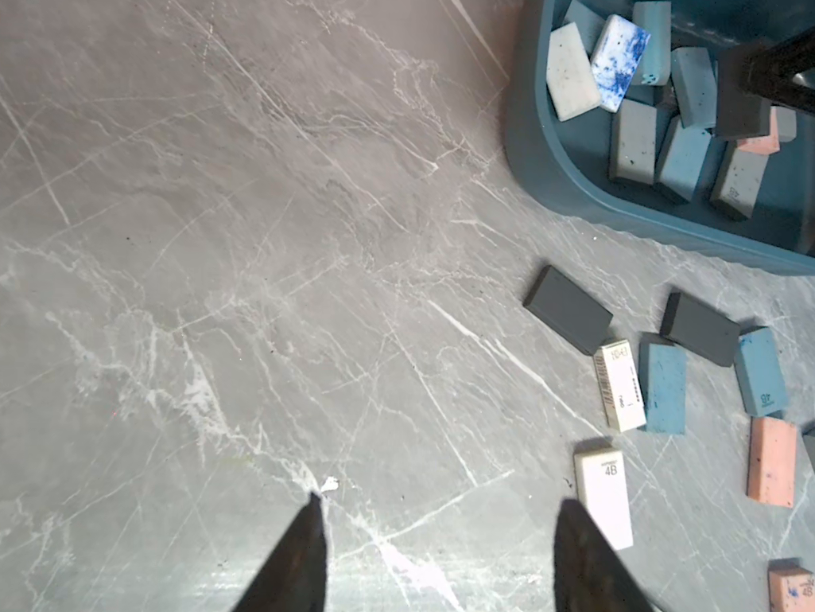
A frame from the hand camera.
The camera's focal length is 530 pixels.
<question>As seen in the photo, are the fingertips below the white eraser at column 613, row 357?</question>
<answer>yes</answer>
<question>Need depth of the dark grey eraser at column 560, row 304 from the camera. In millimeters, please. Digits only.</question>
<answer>281</answer>
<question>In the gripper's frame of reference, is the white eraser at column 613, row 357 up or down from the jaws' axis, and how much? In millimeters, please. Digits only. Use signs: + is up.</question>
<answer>-97</answer>
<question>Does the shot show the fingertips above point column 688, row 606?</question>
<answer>yes</answer>
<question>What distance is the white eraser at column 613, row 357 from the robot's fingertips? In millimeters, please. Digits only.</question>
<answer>208</answer>
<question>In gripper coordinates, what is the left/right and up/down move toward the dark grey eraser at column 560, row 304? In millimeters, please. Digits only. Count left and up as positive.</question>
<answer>(-60, -72)</answer>
